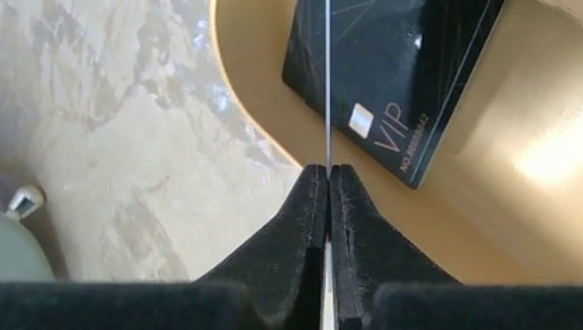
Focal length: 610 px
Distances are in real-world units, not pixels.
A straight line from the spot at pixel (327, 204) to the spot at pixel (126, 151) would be 32.1 cm long.
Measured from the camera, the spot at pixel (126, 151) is 41.5 cm away.
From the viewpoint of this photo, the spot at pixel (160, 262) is 43.8 cm away.
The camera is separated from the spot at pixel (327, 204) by 11.7 cm.
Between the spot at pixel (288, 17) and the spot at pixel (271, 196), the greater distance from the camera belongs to the spot at pixel (271, 196).
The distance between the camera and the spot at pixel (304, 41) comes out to 21.6 cm.
